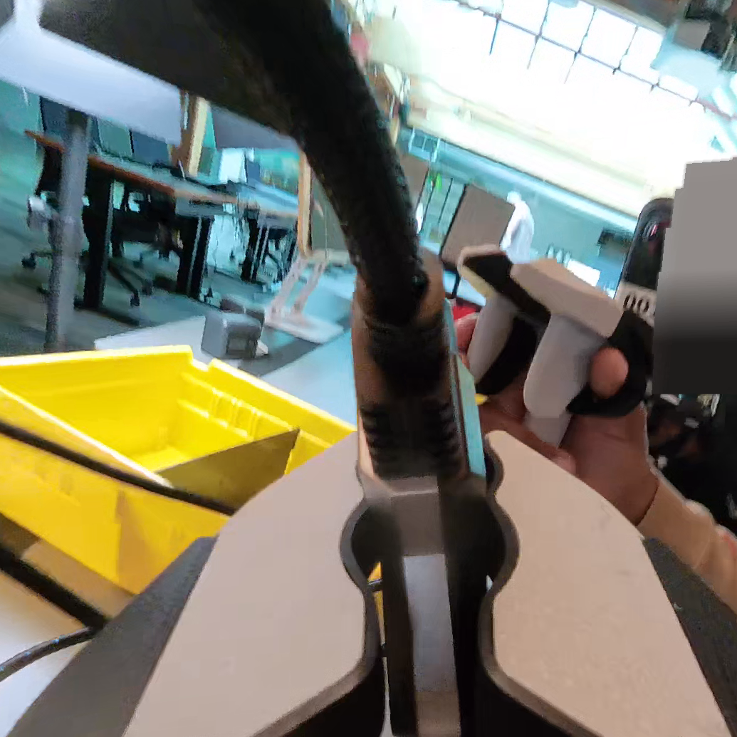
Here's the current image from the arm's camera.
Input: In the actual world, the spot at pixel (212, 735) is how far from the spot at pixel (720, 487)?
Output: Around 47.9 in
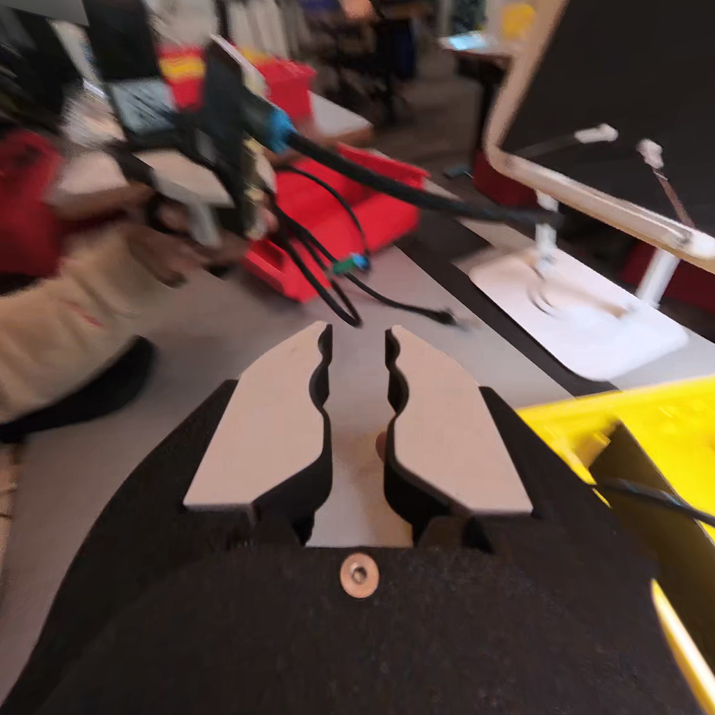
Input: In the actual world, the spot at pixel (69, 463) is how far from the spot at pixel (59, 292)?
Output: Around 7.2 in
